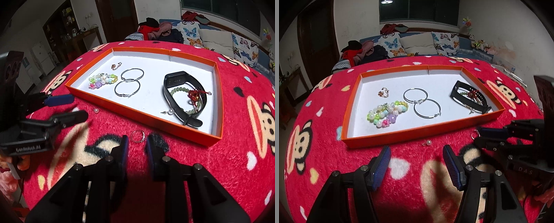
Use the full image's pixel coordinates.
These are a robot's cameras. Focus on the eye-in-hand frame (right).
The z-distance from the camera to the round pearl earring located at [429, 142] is 149 mm.
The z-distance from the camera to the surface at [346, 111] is 145 mm.
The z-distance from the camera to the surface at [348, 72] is 324 mm.
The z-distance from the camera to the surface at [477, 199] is 42 mm.
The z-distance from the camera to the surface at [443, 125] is 140 mm.
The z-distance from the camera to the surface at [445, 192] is 106 mm.
